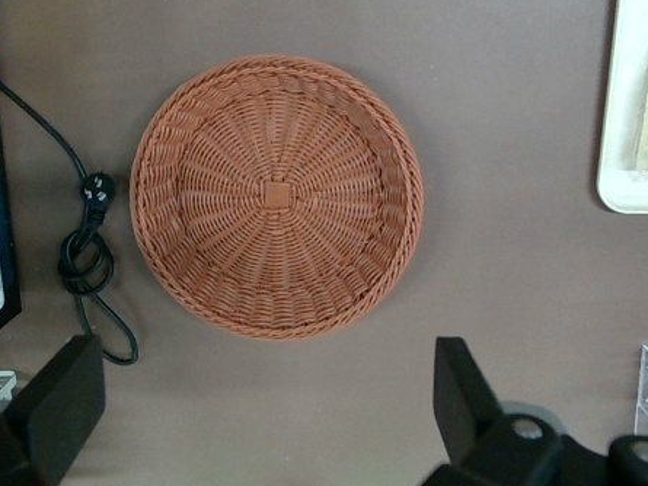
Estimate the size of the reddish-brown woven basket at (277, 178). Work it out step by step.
Actual span ≈ 28.9 cm
Opposite edges: (131, 197), (423, 197)
Span in pixels = 423 − 131 = 292 px
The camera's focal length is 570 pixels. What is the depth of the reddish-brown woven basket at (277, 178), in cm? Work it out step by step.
Distance = focal length × actual span / span in pixels = 570 × 28.9 / 292 = 56.4 cm
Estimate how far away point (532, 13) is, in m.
0.58
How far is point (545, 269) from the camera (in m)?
0.63
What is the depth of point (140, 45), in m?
0.59
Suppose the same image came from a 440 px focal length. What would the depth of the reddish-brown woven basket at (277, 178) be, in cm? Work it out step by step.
Distance = focal length × actual span / span in pixels = 440 × 28.9 / 292 = 43.5 cm
